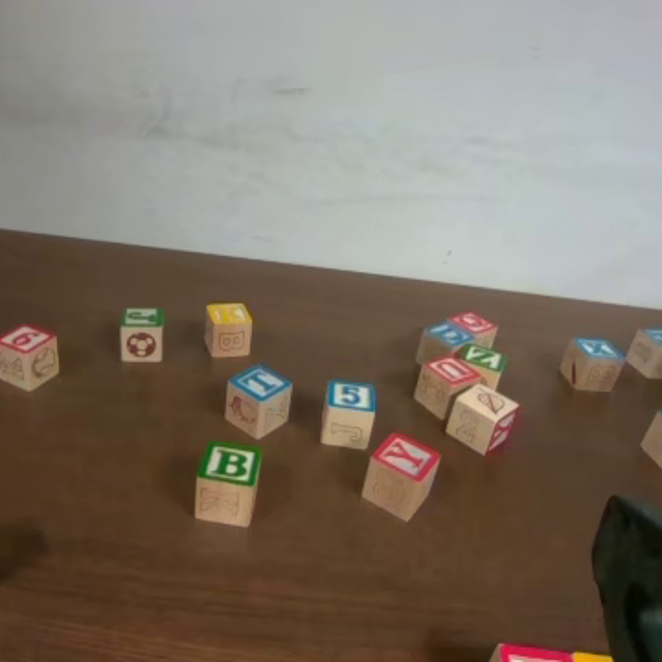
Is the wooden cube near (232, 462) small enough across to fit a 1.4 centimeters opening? no
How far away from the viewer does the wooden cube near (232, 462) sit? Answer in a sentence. That's 31.5 centimeters.
